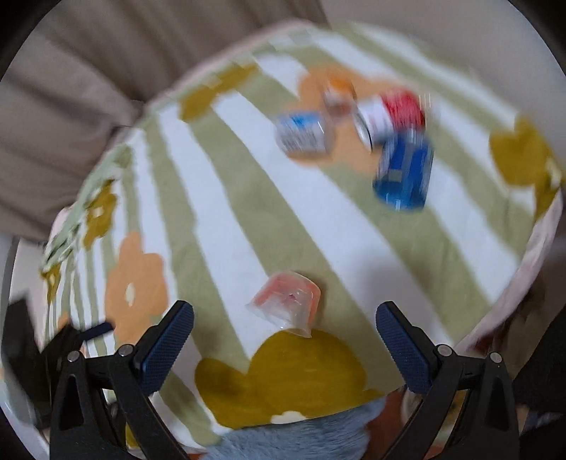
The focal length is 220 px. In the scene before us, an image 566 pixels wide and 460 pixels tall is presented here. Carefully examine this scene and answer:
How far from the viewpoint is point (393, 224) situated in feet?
0.646

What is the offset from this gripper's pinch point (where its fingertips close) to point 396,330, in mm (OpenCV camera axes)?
(51, 4, -44)

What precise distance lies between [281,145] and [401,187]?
6.26 inches

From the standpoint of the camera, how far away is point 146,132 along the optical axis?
0.435 m

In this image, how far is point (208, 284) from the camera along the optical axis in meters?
0.271

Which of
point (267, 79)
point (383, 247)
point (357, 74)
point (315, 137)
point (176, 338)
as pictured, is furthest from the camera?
point (267, 79)

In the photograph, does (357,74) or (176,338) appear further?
(357,74)

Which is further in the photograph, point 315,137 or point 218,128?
point 218,128

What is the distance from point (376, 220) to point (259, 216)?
139 millimetres

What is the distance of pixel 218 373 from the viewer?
0.754 ft

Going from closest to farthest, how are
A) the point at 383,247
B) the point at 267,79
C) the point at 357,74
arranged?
the point at 383,247 → the point at 357,74 → the point at 267,79

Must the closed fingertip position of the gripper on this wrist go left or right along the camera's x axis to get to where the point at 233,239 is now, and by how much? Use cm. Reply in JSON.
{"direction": "left", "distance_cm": 6.5}

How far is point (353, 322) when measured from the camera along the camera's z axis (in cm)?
19.3

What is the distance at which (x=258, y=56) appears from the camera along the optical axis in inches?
13.98

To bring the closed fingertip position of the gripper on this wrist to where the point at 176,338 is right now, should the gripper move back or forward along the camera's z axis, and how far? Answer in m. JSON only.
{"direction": "back", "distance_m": 0.043}

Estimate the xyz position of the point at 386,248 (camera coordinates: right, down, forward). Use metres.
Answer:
(0.100, 0.007, 0.196)

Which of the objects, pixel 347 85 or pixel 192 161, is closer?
pixel 347 85

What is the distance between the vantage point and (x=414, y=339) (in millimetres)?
72

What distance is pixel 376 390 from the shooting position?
0.168 metres

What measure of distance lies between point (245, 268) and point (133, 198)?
0.347 meters

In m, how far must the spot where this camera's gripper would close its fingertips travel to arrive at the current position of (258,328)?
0.121

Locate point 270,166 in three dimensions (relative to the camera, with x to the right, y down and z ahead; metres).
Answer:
(-0.017, -0.100, 0.281)

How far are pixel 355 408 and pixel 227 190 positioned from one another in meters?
0.322

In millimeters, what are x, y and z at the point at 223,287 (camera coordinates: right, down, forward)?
(-74, 57, 260)

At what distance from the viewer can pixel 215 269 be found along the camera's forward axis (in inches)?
10.72

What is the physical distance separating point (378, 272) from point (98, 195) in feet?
2.355

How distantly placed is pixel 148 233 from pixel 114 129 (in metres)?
0.571
